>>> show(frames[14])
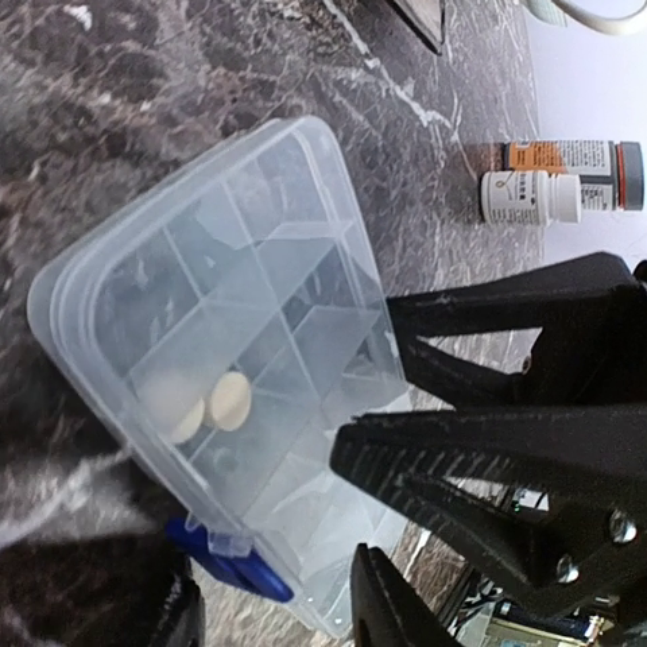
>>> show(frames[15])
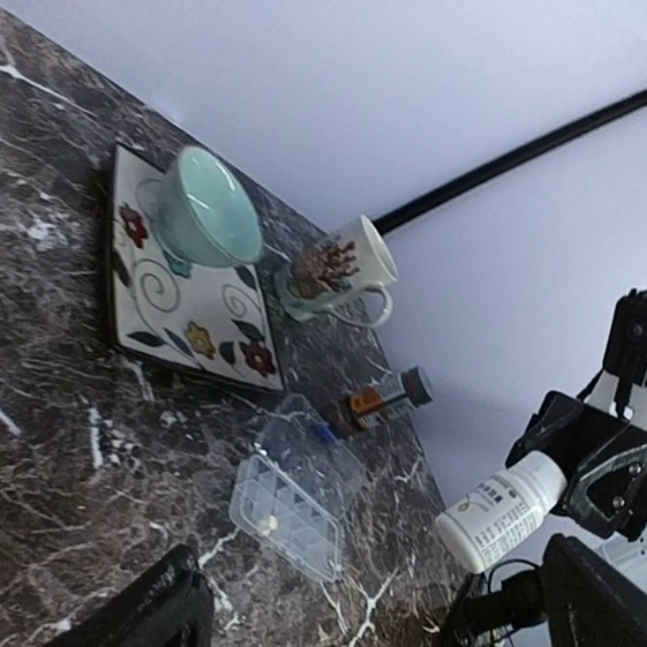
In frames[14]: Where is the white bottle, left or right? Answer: Right.
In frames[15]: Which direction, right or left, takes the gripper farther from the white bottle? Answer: Left.
